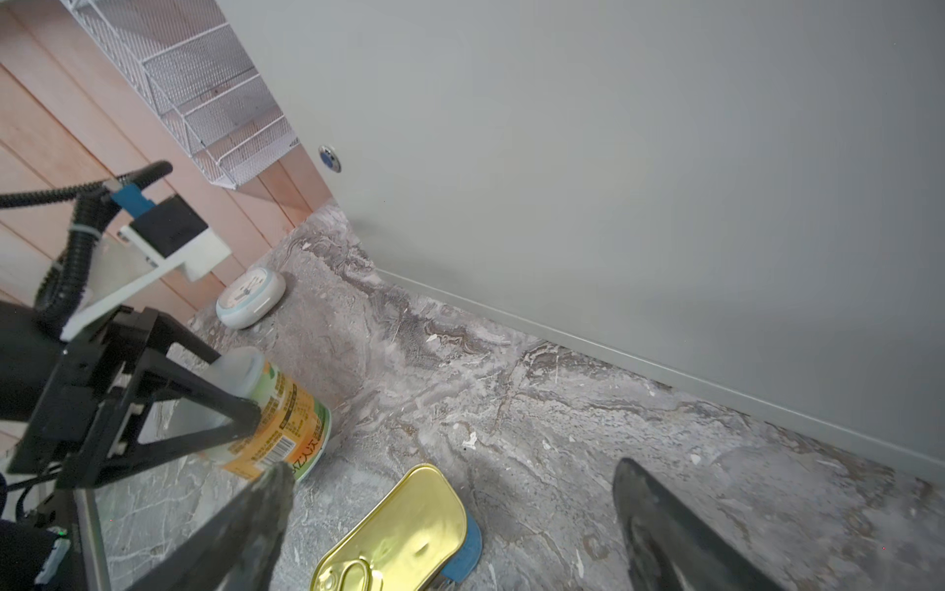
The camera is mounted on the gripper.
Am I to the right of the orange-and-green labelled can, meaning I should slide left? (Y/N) Y
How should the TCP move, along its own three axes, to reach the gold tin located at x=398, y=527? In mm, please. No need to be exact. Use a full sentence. The end effector reaches the gold tin with its fingertips after moving 29 mm to the left, 127 mm down and 58 mm forward.
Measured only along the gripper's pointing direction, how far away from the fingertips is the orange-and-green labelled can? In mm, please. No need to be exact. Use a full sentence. In the pointing direction, the distance still to close between the jaws and the orange-and-green labelled can is 121 mm.
